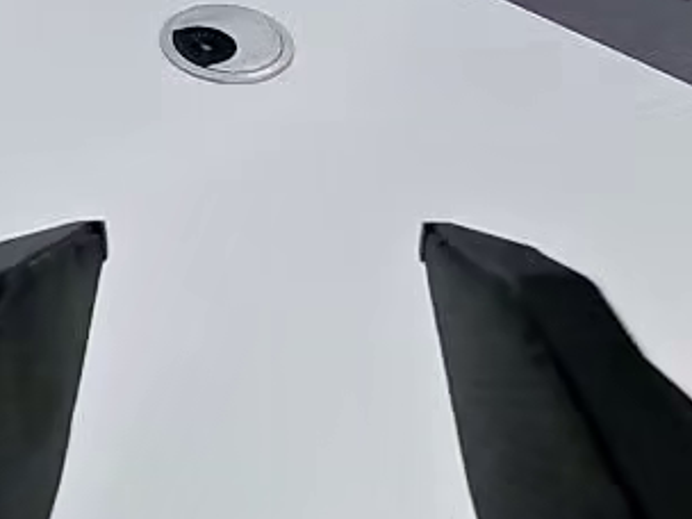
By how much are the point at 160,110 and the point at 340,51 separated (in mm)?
93

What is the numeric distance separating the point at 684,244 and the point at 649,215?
1.6 centimetres

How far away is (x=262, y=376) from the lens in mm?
203

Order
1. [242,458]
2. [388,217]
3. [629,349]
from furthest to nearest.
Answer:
[388,217], [242,458], [629,349]

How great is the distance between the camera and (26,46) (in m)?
0.273

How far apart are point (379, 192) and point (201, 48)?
0.106m

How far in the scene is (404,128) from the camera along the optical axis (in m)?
0.286

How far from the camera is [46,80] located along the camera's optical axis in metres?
0.262

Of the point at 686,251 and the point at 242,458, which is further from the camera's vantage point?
the point at 686,251

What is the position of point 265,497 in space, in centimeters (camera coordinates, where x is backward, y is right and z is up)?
(-18.3, -2.1, -6.1)

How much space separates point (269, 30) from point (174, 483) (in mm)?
210

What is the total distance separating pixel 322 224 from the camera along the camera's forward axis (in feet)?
0.801

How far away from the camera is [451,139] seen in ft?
0.941

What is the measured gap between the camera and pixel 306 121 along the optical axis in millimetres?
277

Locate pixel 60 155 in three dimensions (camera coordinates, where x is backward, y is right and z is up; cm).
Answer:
(-24.0, -10.4, 3.7)

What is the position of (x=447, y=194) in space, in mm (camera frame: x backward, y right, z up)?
(-266, 38, 25)

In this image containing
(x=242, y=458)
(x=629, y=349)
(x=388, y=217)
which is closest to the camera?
(x=629, y=349)

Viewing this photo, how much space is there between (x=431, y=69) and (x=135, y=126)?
5.47 inches

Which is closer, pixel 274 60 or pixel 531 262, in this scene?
pixel 531 262

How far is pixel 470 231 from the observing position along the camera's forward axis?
0.099 metres

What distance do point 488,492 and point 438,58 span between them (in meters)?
0.269

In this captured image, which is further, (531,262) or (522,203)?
(522,203)

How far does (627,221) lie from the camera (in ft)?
0.902
